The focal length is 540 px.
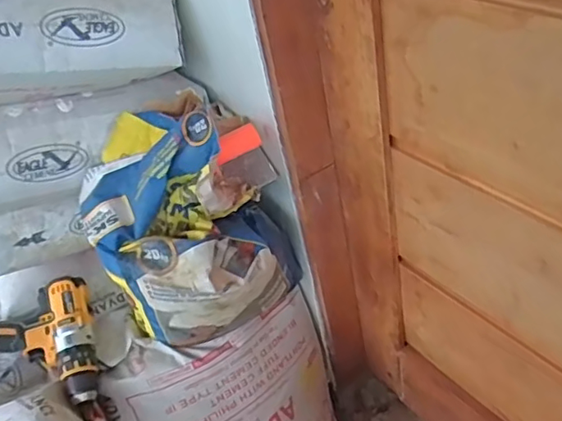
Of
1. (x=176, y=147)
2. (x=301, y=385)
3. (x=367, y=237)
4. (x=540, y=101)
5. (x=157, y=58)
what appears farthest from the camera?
(x=301, y=385)

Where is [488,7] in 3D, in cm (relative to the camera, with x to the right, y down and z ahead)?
(18.4, -18.0, 45.7)

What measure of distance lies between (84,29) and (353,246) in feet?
1.645

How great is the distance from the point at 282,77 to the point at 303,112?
6.6cm

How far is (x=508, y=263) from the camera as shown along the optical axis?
0.614 m

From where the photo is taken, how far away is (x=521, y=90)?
46.9cm

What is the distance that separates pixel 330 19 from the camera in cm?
64.1

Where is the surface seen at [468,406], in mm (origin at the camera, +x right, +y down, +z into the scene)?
(308, 321, 860)

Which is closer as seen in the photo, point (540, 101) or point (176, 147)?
point (540, 101)

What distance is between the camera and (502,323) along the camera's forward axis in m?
0.684

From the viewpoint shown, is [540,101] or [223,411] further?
[223,411]

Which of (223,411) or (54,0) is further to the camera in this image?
(223,411)

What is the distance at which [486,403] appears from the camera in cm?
82.1

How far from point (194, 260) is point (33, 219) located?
0.933 feet

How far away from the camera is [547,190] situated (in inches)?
19.93

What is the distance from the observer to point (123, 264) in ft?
2.334

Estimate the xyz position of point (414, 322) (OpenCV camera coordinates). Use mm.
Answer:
(223, 186, 881)

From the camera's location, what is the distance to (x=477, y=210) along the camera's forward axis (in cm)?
61.2

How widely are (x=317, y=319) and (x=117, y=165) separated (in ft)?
1.480

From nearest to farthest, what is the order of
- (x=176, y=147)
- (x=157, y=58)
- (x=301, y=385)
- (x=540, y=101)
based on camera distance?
(x=540, y=101) < (x=176, y=147) < (x=157, y=58) < (x=301, y=385)

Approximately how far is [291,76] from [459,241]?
300 millimetres

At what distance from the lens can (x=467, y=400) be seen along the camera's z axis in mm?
859

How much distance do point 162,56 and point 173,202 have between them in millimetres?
202
